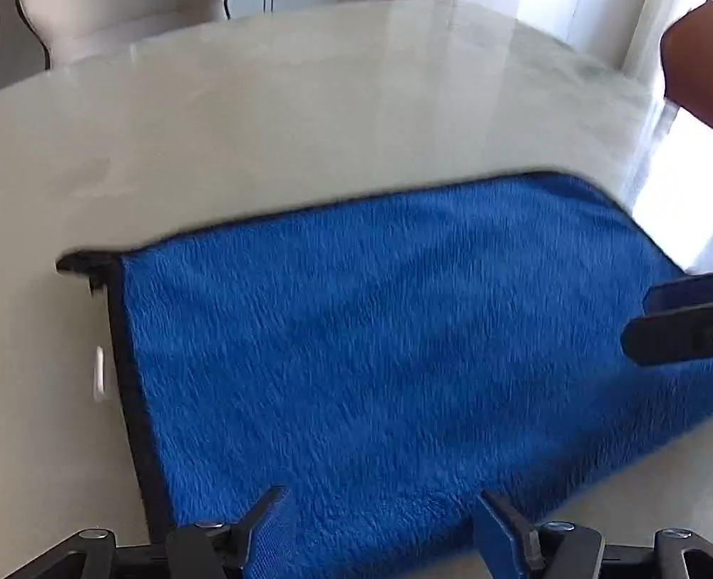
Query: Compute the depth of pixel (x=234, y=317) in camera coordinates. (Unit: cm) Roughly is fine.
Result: Roughly 22 cm.
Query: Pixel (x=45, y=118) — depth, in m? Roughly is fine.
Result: Roughly 0.37 m.
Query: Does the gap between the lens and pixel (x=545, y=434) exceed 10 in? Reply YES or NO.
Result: NO.
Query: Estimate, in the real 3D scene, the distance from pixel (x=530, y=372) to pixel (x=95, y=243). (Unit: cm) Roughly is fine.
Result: Roughly 22 cm.
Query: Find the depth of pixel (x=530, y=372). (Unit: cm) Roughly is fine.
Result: Roughly 21 cm.
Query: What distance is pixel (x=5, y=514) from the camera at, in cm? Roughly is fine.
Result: Roughly 16 cm.
